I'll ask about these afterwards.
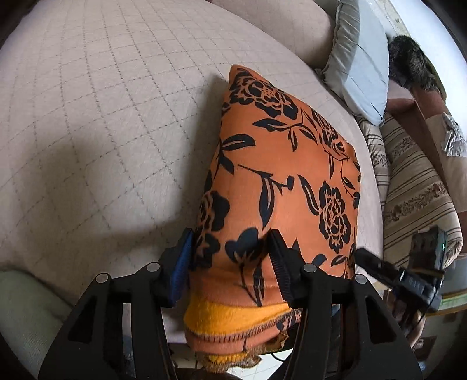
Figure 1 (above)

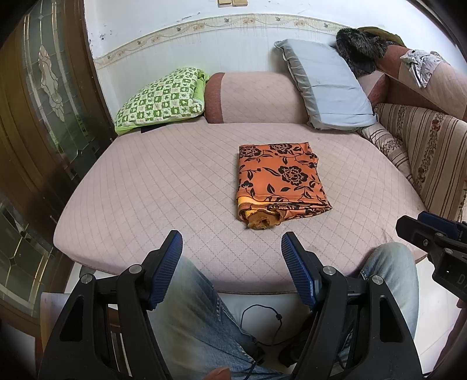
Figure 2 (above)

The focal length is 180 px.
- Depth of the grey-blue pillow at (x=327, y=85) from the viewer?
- It's roughly 614 millimetres from the lens.
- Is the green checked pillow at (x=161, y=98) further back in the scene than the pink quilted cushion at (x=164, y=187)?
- Yes.
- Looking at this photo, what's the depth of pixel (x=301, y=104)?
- Roughly 739 millimetres.
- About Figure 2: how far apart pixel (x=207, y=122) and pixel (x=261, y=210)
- Looks like 643 millimetres.
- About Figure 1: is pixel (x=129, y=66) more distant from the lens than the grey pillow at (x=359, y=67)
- No.
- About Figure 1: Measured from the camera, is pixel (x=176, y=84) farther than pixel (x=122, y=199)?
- Yes.
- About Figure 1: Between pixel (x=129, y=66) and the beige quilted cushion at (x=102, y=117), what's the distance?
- Best guess: 77 millimetres.
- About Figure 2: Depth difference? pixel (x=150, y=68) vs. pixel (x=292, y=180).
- That's about 473 millimetres.
